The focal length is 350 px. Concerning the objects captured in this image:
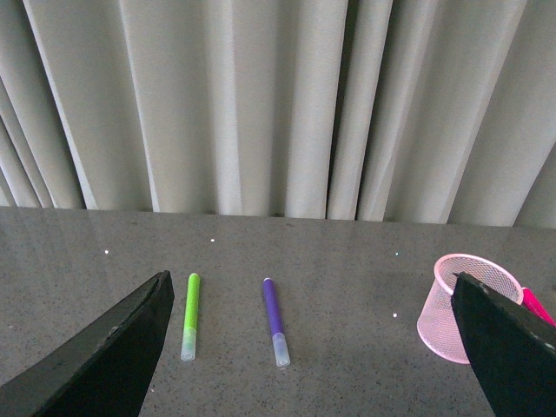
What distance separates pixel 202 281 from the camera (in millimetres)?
503

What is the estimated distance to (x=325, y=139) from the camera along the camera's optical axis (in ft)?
1.89

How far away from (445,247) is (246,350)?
40.1cm

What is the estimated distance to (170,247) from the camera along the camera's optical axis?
0.57 metres

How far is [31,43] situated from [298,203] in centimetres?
48.6

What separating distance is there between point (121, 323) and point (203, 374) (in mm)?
340

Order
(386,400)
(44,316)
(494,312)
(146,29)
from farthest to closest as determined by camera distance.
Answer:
(146,29) > (44,316) > (386,400) > (494,312)

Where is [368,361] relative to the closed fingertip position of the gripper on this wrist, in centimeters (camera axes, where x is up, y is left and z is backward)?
(-15.1, -9.7, -29.8)

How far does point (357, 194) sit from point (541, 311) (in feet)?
1.07

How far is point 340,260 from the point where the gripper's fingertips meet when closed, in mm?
470

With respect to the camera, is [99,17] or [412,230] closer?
[99,17]

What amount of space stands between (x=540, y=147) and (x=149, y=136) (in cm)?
65.1

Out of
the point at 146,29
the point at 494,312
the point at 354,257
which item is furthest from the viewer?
the point at 354,257

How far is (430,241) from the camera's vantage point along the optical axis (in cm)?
61.7

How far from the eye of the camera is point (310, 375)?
15.00 inches

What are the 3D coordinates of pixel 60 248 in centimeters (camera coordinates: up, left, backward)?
(-5.6, 35.1, -55.5)

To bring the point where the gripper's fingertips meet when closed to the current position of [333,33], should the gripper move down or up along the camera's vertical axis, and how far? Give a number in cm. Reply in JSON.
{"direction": "up", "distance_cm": 27.4}

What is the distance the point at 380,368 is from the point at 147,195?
510 millimetres

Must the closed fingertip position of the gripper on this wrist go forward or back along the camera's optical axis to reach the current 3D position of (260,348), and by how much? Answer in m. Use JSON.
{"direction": "forward", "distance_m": 0.306}

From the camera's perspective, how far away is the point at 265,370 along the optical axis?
1.258ft

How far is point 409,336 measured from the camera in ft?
1.42

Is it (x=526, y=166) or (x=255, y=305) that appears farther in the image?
(x=526, y=166)

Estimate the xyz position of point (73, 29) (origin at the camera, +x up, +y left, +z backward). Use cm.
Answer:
(26.4, 29.4, -49.4)

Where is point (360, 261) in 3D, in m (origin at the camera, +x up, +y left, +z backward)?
(-0.078, -0.132, -0.557)

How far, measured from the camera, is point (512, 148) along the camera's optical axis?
601 mm

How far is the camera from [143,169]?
0.63m
